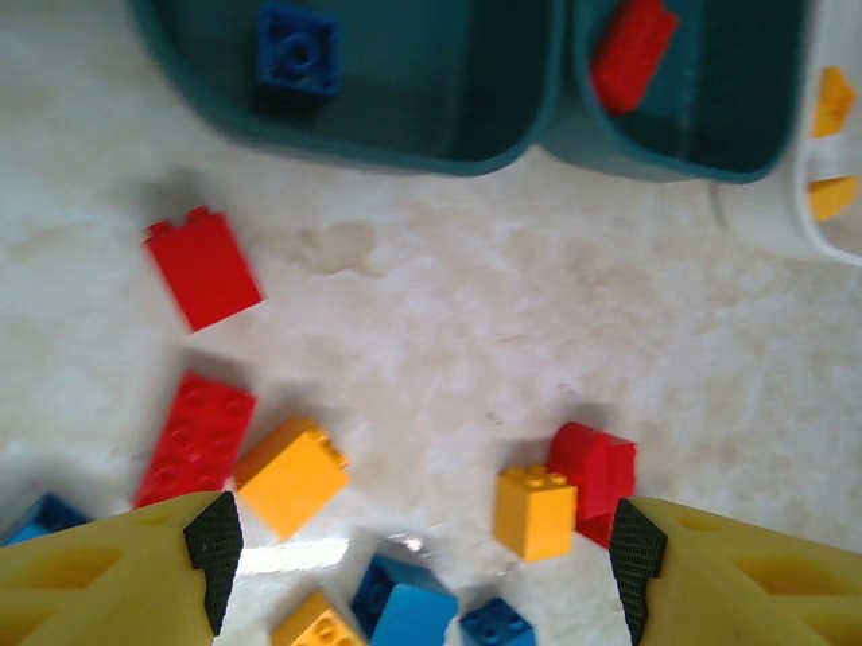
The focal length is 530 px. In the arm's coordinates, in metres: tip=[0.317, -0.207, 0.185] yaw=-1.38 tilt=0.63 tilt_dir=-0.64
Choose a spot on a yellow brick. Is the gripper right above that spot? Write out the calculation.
Yellow brick: pixel (532, 510)
Going straight down, the gripper lands at: (251, 387)
Error right in the picture ~ 0.136 m
Error up in the picture ~ -0.070 m
Picture right, in the arm's axes = (cos(yaw), sin(yaw)) = (cos(-1.38), sin(-1.38)) = (0.190, -0.982)
Picture up, in the arm's axes = (-sin(yaw), cos(yaw)) = (0.982, 0.190)
Move = error right * picture right + error up * picture up = 0.136 * (0.190, -0.982) + (-0.070) * (0.982, 0.190) = (-0.043, -0.147) m
New position = tip + move = (0.317, -0.207) + (-0.043, -0.147) = (0.274, -0.354) m
Length of the move = sqrt((-0.043)**2 + (-0.147)**2) = 0.153 m
Lined up (within 0.02 m)? 0.153 >= 0.02, so no
